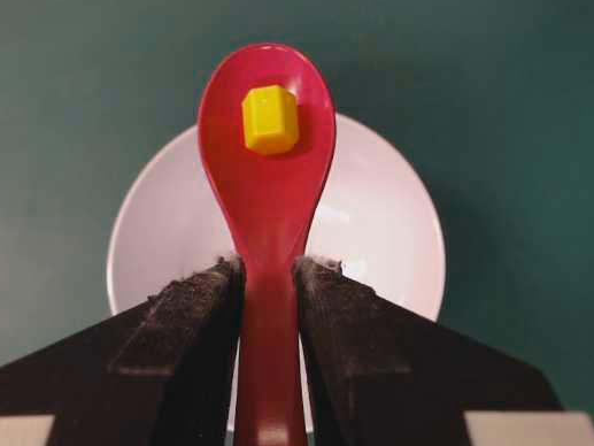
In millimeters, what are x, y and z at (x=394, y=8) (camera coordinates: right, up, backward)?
(58, 127, -448)

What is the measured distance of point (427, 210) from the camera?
0.35 meters

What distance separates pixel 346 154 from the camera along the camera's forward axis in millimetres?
373

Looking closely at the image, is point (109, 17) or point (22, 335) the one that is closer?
point (22, 335)

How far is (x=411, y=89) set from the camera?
1.420 feet

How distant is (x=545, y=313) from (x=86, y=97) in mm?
289

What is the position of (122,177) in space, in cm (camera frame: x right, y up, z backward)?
(-10.1, 2.6, -43.0)

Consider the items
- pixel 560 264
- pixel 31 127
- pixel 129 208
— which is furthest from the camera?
pixel 31 127

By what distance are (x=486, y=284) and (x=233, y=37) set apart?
8.13 inches

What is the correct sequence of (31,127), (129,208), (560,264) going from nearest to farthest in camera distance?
(129,208)
(560,264)
(31,127)

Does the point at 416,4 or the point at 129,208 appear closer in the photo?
the point at 129,208

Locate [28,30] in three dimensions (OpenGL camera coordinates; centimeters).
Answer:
(-16.7, 12.0, -46.4)

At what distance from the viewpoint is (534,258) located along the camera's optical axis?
40.0 cm

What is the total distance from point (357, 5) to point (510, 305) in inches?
7.77

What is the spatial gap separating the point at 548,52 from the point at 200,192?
0.711 feet

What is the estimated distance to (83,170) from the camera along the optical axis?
43.4cm

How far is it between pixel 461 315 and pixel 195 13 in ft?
0.78

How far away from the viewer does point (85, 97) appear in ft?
1.47

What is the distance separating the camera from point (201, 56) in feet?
1.47

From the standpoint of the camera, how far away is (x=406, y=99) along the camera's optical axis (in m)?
0.43

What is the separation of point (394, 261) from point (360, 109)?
102 mm

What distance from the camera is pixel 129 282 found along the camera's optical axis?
0.34 metres
